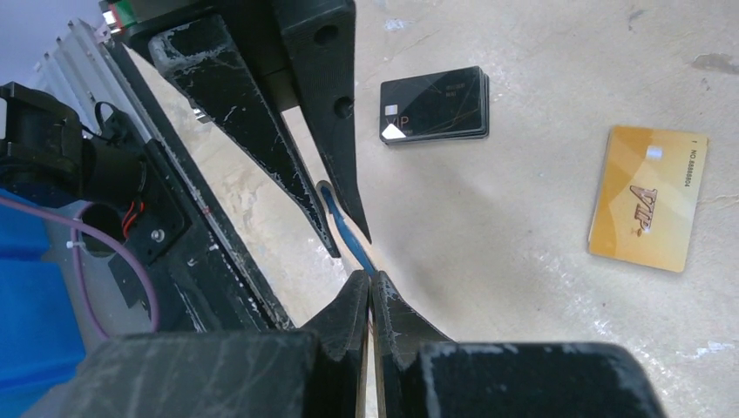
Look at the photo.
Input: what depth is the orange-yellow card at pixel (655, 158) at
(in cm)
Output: 25.0cm
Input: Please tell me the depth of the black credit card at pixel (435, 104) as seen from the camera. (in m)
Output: 0.312m
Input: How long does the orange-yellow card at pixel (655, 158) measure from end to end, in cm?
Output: 9.1cm
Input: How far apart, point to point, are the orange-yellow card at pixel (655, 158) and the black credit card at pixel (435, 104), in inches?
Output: 6.3in
